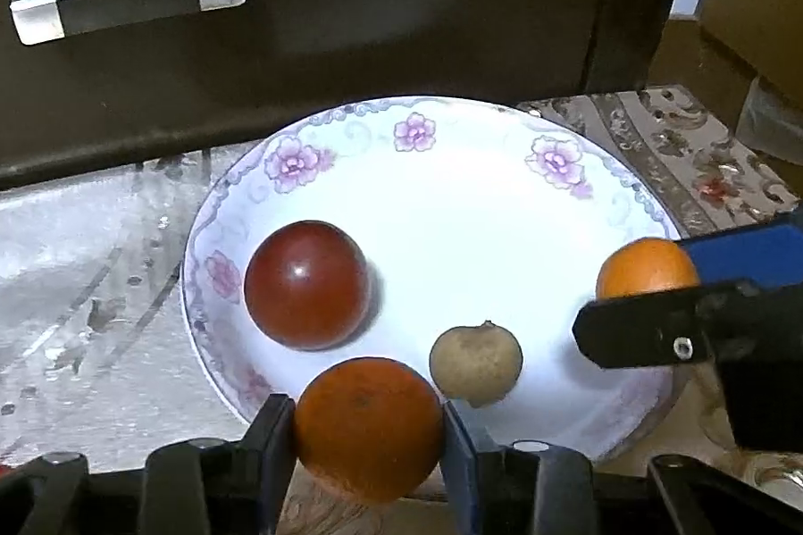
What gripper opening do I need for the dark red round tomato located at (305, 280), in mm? 41
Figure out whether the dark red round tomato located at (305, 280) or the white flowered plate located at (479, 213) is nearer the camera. dark red round tomato
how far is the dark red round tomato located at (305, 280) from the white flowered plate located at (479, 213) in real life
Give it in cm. 9.6
